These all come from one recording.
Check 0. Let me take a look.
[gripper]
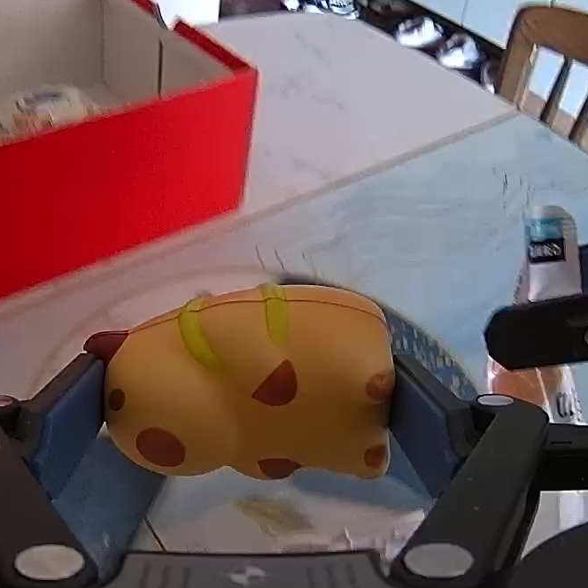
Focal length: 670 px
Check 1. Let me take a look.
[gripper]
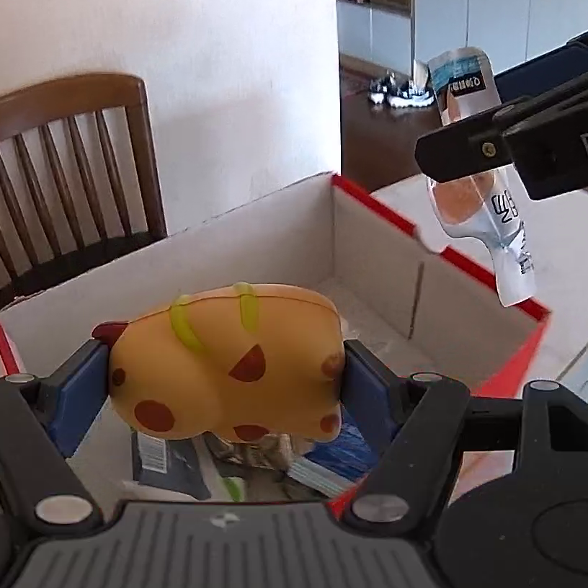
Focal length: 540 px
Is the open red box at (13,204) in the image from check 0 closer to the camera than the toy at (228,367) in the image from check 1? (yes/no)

No

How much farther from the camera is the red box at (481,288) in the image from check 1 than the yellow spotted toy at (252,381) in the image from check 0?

178 mm

